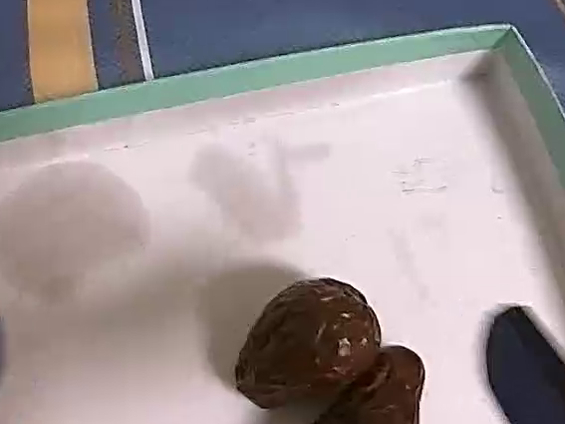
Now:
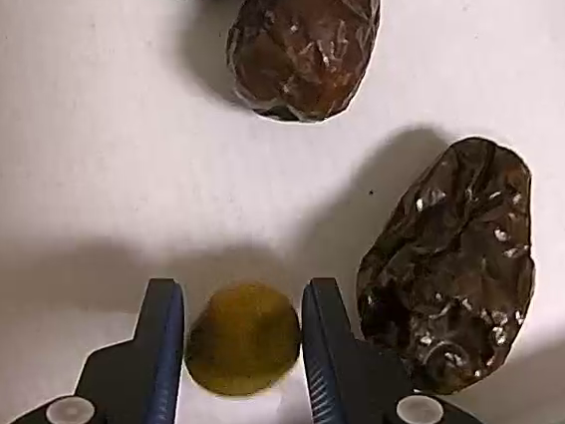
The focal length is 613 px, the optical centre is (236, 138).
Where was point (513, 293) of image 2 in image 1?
out of view
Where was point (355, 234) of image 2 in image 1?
out of view
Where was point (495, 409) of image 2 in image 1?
out of view
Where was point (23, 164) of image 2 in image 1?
out of view
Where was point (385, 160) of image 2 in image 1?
out of view
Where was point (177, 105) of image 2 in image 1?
out of view
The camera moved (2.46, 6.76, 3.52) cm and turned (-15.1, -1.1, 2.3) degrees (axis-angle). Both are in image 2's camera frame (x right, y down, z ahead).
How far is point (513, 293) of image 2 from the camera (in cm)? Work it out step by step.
Match in image 1: out of view, so can't triangulate
Estimated depth: about 10.7 cm
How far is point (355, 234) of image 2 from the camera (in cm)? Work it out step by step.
Match in image 1: out of view, so can't triangulate
Estimated depth: about 14.1 cm
